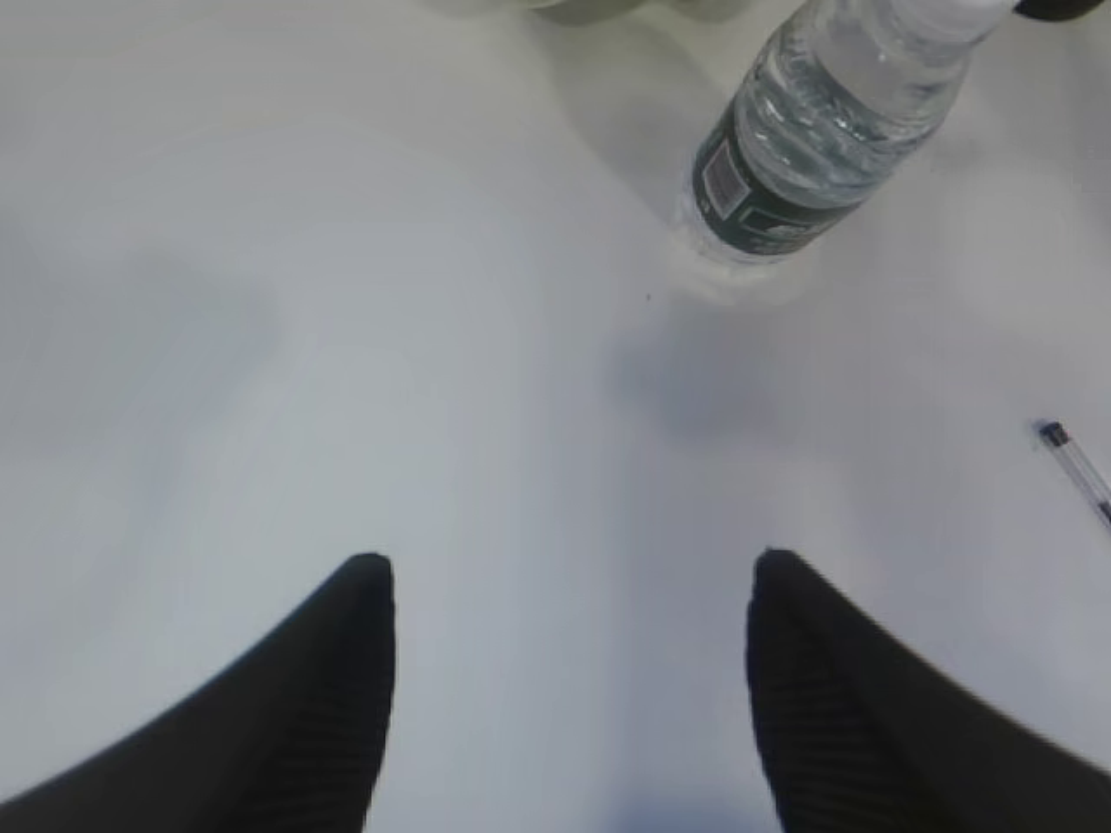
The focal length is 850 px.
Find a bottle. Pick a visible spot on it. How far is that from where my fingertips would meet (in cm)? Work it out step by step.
Where the fingertips would meet: at (571, 613), depth ≈ 12.0 cm
Bottle: at (818, 131), depth ≈ 26.2 cm
Ahead = object depth − fingertip depth = 26.2 − 12.0 = 14.2 cm
Right of the fingertips ≈ 7.8 cm
Down from the fingertips ≈ -11.0 cm
Total distance = √(ahead² + right² + down²) = √(14.2² + 7.8² + (-11.0)²) = 19.6 cm
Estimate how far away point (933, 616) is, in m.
0.355
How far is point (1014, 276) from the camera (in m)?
0.383
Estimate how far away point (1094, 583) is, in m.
0.366
